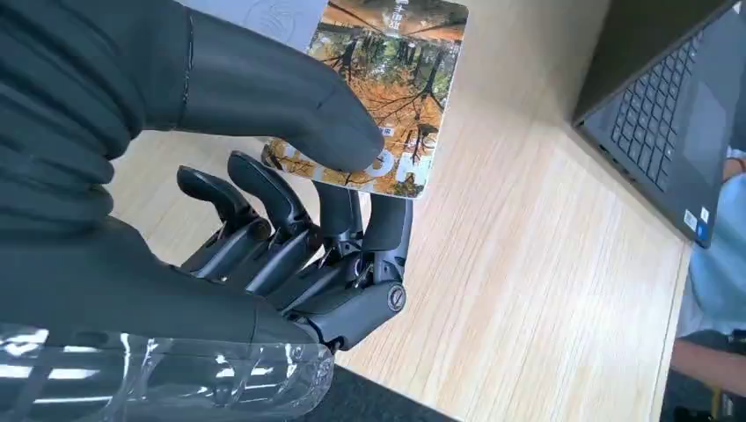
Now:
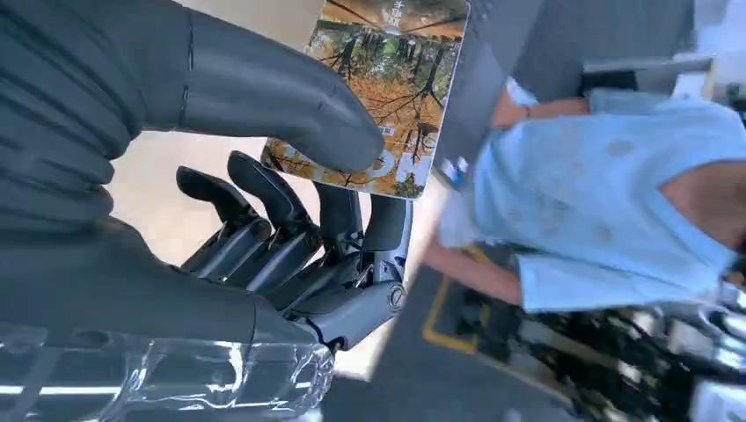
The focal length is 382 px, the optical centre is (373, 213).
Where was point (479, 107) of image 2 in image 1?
[705, 151]
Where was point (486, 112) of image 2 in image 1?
[715, 157]
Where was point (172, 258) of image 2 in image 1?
[425, 317]
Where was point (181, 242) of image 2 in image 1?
[432, 298]
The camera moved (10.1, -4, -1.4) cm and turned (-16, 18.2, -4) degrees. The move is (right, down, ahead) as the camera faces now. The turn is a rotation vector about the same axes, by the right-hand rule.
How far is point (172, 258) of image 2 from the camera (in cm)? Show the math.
Same point in image 1: (425, 317)
Lens distortion: small
Without the rotation = (425, 317) rotated by (16, -18.2, 4) degrees = (299, 207)
Disparity in x = 299 - 172 = 127 px
Pixels from centre = 299 - 373 = -74 px
Depth = (focal length * move right - pixels from centre * move ahead) / disparity = (382 * 10.1 - (-74) * (-1.4)) / 127 = (3858.2 - 103.6) / 127 = 3754.6 / 127 = 29.6 cm
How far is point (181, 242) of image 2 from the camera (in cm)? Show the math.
Same point in image 1: (432, 298)
Lens distortion: small
Without the rotation = (432, 298) rotated by (16, -18.2, 4) degrees = (307, 189)
Disparity in x = 307 - 181 = 126 px
Pixels from centre = 307 - 373 = -66 px
Depth = (focal length * move right - pixels from centre * move ahead) / disparity = (382 * 10.1 - (-66) * (-1.4)) / 126 = (3858.2 - 92.4) / 126 = 3765.8 / 126 = 29.9 cm
